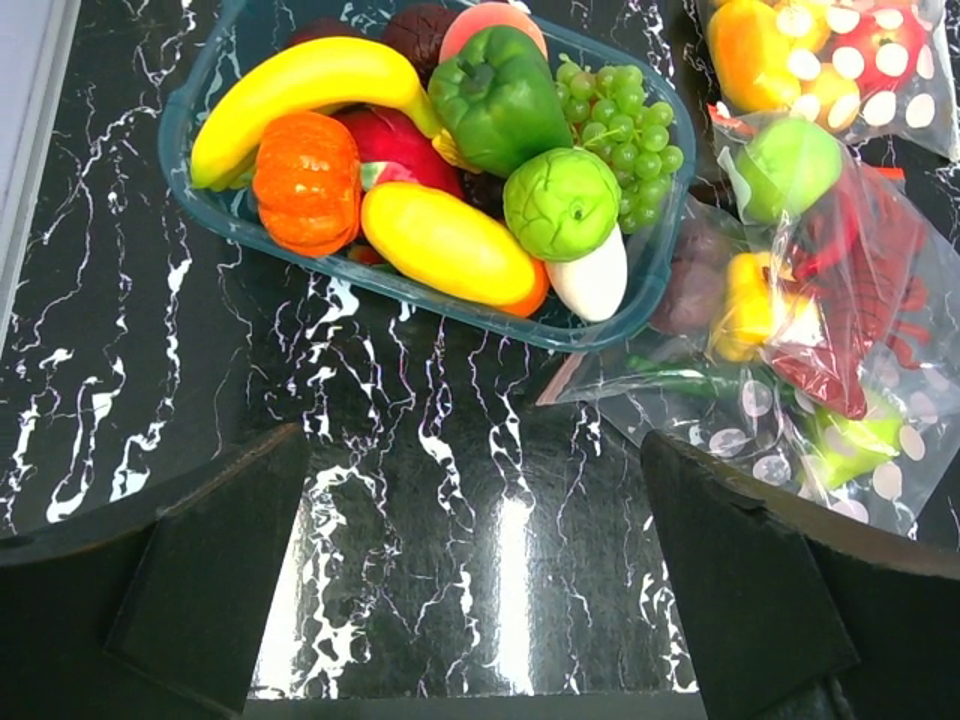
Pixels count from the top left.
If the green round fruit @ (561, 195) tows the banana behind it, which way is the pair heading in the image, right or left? right
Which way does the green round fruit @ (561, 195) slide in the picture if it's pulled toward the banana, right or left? left
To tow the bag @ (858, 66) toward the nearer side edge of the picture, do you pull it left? no
